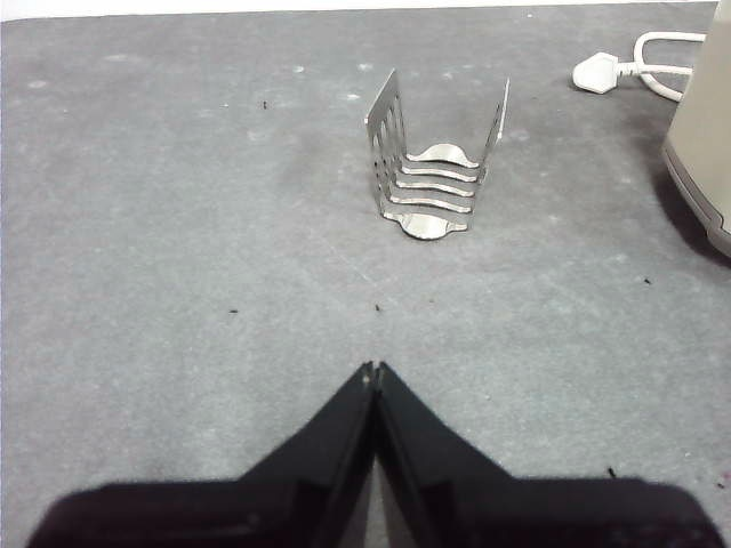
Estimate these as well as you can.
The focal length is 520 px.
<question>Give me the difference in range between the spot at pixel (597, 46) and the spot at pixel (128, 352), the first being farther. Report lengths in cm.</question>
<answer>roughly 31.5cm</answer>
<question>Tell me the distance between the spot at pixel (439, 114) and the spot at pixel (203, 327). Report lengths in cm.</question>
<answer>roughly 27.3cm</answer>
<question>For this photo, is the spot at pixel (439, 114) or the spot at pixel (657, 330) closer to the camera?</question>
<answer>the spot at pixel (657, 330)</answer>
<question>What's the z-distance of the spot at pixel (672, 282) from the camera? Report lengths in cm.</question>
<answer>roughly 27.6cm</answer>
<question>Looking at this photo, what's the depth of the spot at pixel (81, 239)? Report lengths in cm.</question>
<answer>roughly 30.1cm</answer>
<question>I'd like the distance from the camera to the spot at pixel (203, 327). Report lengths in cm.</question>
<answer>roughly 25.0cm</answer>
